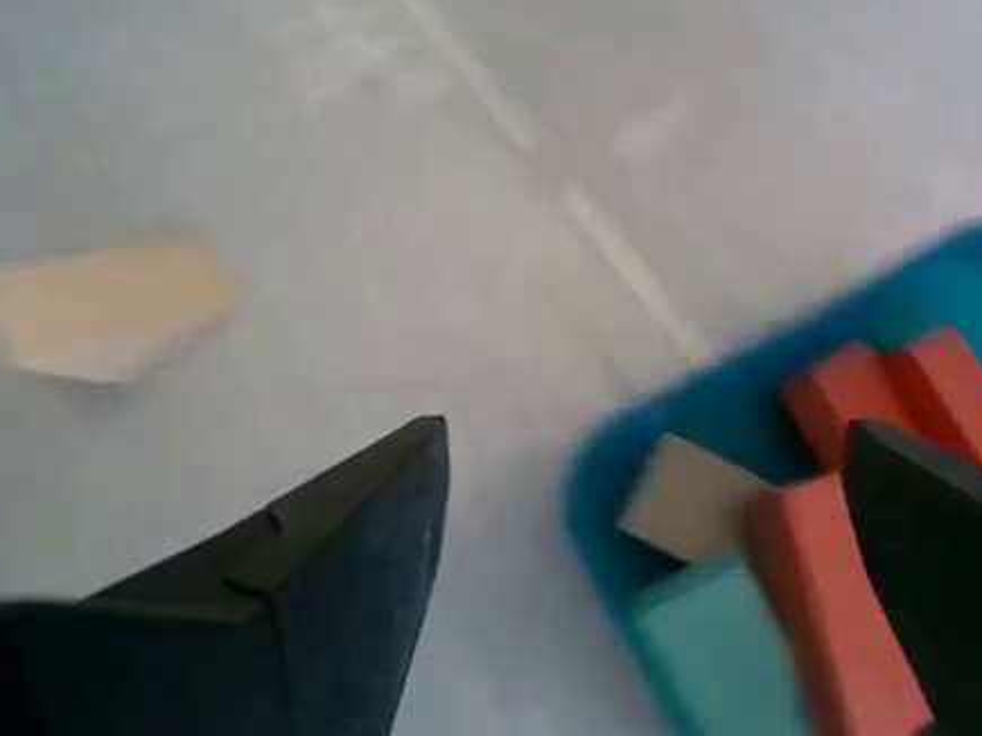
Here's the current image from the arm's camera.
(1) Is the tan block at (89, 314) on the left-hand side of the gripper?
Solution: yes
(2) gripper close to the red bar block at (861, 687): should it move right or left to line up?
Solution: right
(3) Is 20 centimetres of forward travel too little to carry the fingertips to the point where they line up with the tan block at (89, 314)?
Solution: no
